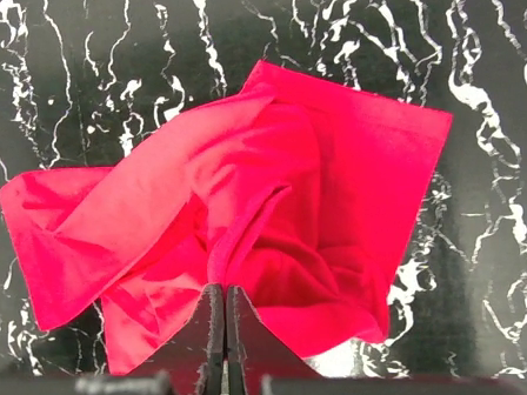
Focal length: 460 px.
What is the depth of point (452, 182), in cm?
36.8
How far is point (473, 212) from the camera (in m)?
0.367
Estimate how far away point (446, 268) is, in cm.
37.4
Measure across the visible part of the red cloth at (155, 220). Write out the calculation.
Physical span ≈ 36.5 cm
Endpoints: (10, 234), (423, 197)
Apparent span = √((423 - 10)² + (234 - 197)²) = 415 px
